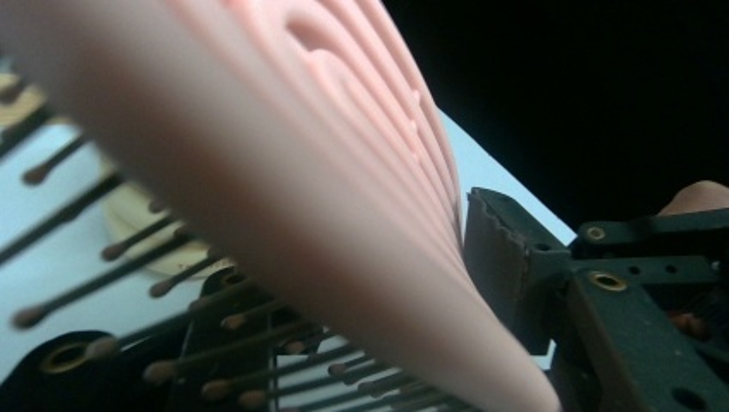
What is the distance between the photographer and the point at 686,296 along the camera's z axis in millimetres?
118

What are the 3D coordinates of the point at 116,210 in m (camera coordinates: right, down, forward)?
(-0.137, 0.002, 0.204)

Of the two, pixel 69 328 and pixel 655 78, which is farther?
pixel 655 78

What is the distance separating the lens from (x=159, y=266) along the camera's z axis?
0.222 meters

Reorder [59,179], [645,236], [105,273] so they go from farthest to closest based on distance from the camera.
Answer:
[59,179], [105,273], [645,236]

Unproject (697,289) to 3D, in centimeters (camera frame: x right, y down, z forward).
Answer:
(10.3, 2.6, 11.5)

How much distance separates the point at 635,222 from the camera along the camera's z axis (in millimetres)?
128

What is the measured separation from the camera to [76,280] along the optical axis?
20.8cm

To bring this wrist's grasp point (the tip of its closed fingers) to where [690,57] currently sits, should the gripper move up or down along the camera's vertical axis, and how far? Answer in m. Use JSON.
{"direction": "up", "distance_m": 0.328}

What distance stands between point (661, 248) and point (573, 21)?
994 millimetres

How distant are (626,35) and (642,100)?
153mm

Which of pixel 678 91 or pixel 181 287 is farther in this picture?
pixel 678 91

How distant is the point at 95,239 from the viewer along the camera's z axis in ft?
0.748

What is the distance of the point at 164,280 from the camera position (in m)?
0.227

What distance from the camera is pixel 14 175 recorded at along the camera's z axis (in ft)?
0.773

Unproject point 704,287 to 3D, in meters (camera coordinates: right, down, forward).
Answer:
(0.104, 0.025, 0.114)

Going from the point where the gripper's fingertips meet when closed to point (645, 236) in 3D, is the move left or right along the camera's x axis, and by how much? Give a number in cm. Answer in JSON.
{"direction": "right", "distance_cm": 8.4}

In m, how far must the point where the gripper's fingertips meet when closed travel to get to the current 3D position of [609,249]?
0.076

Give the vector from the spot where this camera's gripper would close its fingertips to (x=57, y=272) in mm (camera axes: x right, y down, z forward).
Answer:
(-182, 29, 94)

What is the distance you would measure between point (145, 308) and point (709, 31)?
1.089 m

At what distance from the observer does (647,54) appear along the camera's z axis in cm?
83.5

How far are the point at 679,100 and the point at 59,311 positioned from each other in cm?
110.7

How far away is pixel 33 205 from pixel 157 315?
0.107 meters

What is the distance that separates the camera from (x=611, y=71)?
0.883 m

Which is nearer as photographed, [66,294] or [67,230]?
[66,294]

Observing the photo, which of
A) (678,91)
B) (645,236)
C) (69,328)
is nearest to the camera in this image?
(645,236)
